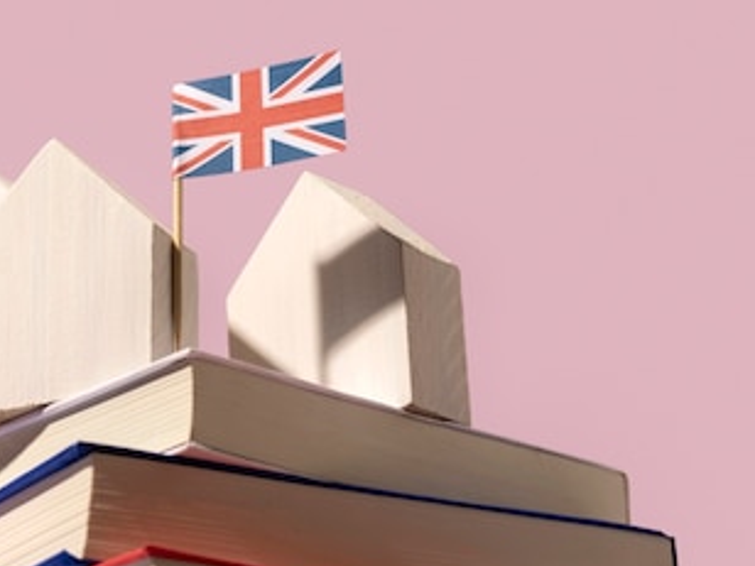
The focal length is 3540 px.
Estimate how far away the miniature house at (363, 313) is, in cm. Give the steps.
Edge pixels: (226, 297), (468, 376)
True size ≈ 5.2 cm
Size in pixels = √((468 − 226)² + (376 − 297)²) = 255 px
Depth = focal length × true size / size in pixels = 3540 × 5.2 / 255 = 72.2 cm
